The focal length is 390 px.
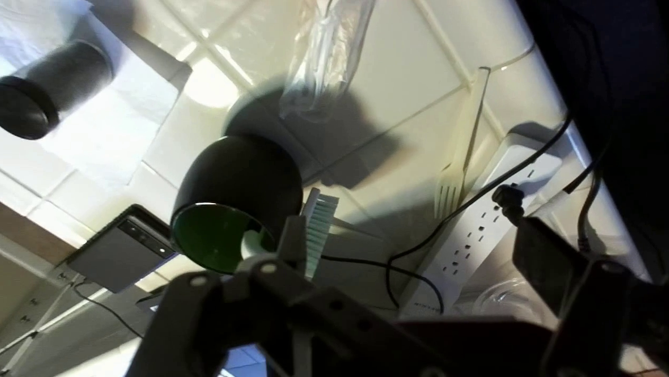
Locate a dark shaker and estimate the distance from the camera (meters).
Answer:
[58,87], 0.289 meters

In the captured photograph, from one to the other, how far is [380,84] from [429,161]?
3.58 inches

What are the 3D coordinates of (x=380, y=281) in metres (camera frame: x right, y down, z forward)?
(0.058, 0.118, 0.491)

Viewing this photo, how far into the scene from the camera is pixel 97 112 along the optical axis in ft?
1.231

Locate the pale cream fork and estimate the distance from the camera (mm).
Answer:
(463, 140), 347 mm

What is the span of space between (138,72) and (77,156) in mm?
139

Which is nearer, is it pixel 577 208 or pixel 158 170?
pixel 577 208

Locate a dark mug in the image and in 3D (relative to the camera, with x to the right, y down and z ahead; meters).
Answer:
(243, 177), at (-0.070, -0.008, 0.303)

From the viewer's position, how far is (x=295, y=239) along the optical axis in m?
0.137

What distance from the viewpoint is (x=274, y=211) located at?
0.302 m

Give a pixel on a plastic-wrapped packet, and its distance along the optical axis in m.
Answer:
(326,55), 0.304 m

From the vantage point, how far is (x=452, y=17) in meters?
0.284

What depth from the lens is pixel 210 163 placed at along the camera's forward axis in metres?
0.315

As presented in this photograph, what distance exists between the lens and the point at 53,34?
32.2 centimetres

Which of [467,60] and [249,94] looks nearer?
[467,60]

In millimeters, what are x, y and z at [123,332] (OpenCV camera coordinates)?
(-390, 266, 719)

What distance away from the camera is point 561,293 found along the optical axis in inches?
5.06

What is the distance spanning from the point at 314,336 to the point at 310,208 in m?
0.252

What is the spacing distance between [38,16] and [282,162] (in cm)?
22.3

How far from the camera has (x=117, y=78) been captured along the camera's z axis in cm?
35.2

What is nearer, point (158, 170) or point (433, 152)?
point (433, 152)

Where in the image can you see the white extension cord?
[471,233]

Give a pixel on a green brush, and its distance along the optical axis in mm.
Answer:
[318,225], 337 mm
